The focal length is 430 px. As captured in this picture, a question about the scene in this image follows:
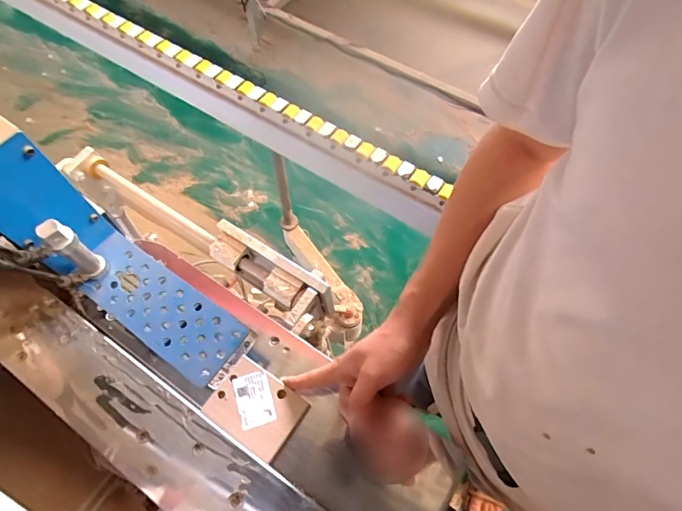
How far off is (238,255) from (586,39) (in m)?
0.510

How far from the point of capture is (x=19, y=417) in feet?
2.759

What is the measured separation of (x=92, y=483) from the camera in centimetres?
82.0

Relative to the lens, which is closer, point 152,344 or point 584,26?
point 584,26

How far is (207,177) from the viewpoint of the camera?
174.1 centimetres

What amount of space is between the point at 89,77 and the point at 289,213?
169.6 cm

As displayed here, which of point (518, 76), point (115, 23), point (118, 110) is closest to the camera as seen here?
point (518, 76)

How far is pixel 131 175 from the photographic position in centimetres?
171.7

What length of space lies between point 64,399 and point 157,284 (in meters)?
0.171

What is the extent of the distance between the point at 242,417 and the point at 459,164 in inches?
60.34

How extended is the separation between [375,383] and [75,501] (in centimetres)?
69.6

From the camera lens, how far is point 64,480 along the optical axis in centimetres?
80.0

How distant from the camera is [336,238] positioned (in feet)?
5.364

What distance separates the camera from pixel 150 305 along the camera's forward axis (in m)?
0.501

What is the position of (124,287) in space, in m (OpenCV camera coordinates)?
(-0.259, 0.039, 0.516)

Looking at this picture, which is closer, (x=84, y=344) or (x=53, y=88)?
(x=84, y=344)

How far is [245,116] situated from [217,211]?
0.962 meters

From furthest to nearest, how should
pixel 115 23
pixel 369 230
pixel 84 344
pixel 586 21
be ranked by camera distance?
1. pixel 369 230
2. pixel 115 23
3. pixel 84 344
4. pixel 586 21

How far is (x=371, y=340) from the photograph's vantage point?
0.465 metres

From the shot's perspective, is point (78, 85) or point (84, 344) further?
point (78, 85)

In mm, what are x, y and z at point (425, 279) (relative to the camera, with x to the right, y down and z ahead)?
(92, 26, 467)

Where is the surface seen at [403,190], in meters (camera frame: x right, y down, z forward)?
(0.098, -0.103, 0.676)

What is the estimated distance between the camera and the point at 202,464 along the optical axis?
0.474 m
